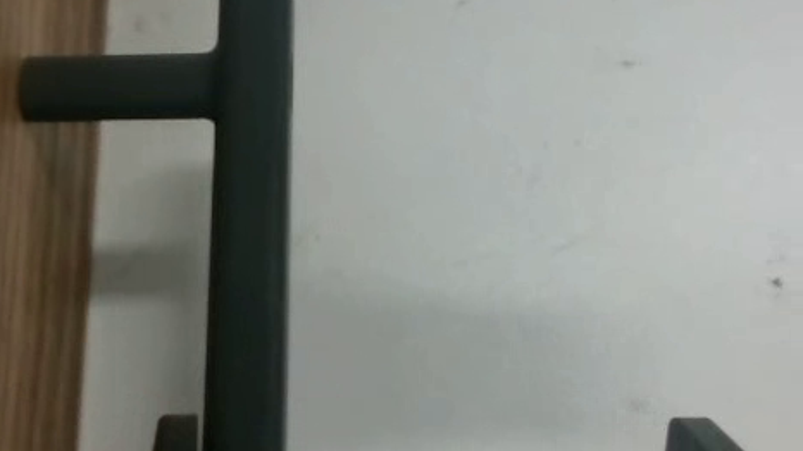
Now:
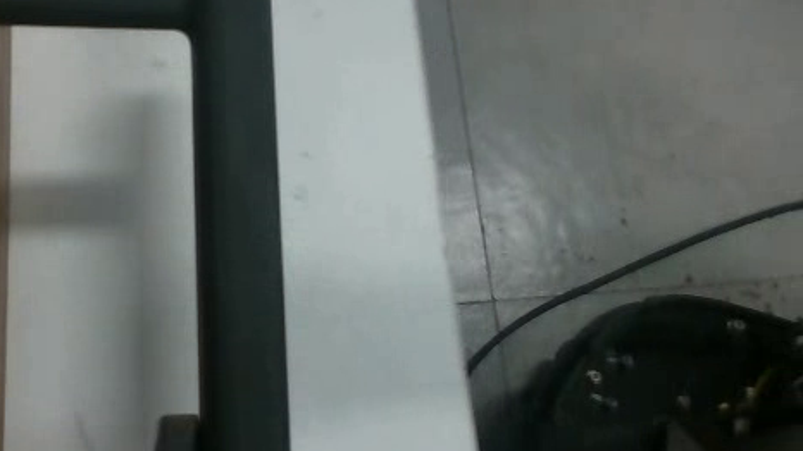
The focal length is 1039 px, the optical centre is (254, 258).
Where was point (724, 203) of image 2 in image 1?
out of view
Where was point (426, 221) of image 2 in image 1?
out of view
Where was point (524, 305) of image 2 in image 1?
out of view
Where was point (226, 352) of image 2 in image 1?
moved
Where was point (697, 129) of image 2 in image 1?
out of view
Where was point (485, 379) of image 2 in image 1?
out of view
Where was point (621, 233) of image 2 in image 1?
out of view
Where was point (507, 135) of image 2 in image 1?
out of view
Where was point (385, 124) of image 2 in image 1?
out of view
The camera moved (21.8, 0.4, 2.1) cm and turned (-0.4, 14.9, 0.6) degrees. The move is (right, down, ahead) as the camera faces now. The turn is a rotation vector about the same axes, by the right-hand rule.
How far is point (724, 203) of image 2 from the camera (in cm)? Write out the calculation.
Same point in image 1: out of view, so can't triangulate
Estimated depth ≈ 94.0 cm
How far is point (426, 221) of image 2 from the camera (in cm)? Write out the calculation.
Same point in image 1: out of view, so can't triangulate
Estimated depth ≈ 26.5 cm
